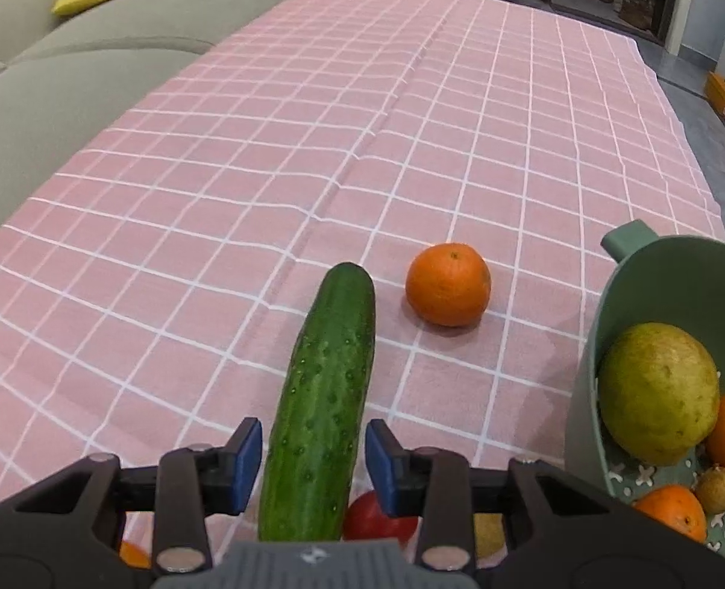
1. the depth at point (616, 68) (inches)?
Close to 21.1 inches.
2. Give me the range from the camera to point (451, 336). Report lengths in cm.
That's 24.6 centimetres.
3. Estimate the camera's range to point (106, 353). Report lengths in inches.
I'd say 9.3 inches.
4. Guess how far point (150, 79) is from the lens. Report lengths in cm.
Around 51.2 centimetres.
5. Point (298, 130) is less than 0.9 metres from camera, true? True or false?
True.
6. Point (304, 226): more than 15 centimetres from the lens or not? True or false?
True.
